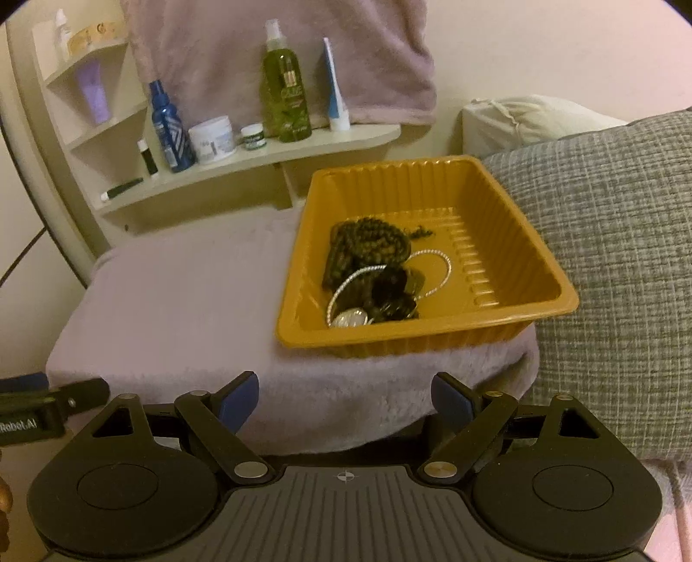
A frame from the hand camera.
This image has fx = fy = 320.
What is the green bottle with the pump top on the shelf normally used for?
Dispensing liquid
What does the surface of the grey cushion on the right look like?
It has a coarse, woven texture with flecks of lighter and darker grey.
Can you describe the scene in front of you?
A yellow-orange plastic tray holding dark beaded items and a pale beaded strand sits on a surface draped in pinkish-mauve fabric. Behind it, a pale shelf unit holds assorted bottles, tubes and a tub. A grey textured cushion is on the right, and my black gripper is at the bottom of the view.
Based on this photo, what's the distance between the pink plush cover @ column 182, row 294 and the towel @ column 209, row 54?
Close to 33.8 cm.
Please estimate how far the tube @ column 335, row 87 lies from the grey woven cushion @ column 614, row 242.
About 36.4 cm, straight-line.
